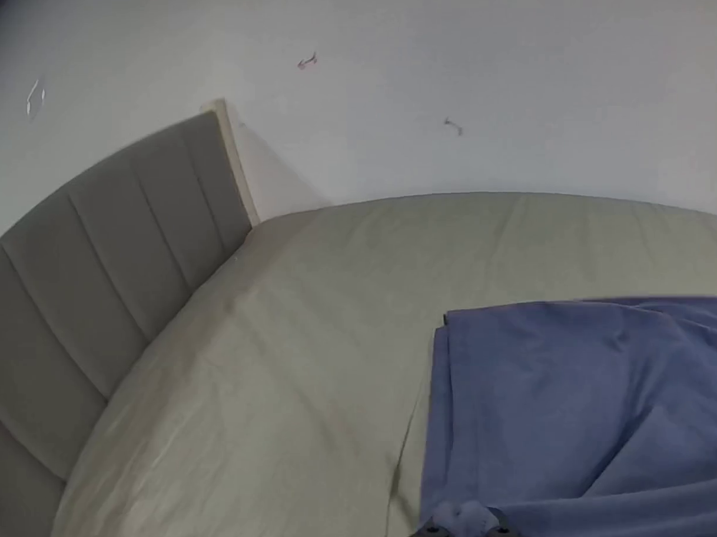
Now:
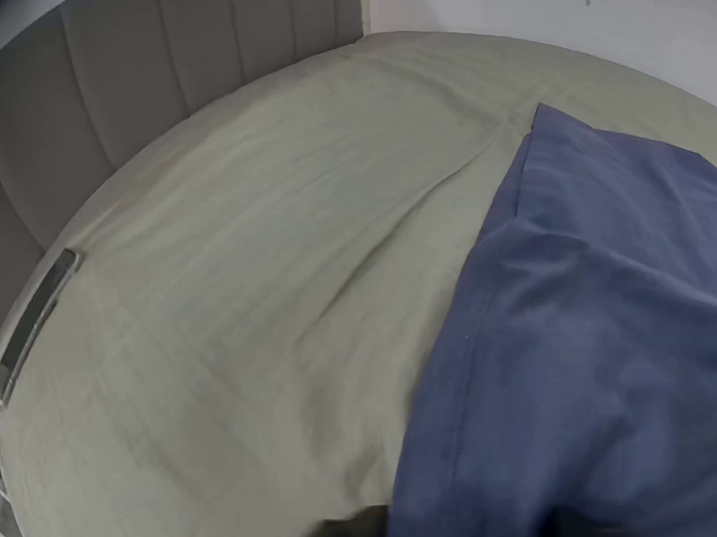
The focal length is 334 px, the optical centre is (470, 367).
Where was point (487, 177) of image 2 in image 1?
out of view
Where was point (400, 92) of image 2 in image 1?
[280, 421]
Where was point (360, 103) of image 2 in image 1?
[248, 453]
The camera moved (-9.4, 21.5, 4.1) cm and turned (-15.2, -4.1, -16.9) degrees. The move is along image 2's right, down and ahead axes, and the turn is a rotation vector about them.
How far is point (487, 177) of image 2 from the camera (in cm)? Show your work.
In image 1: out of view, so can't triangulate
Depth by eye ≈ 19.5 cm
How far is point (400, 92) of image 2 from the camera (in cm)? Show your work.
In image 1: (280, 421)
Lens distortion: too large to triangulate
Depth by eye ≈ 27.7 cm
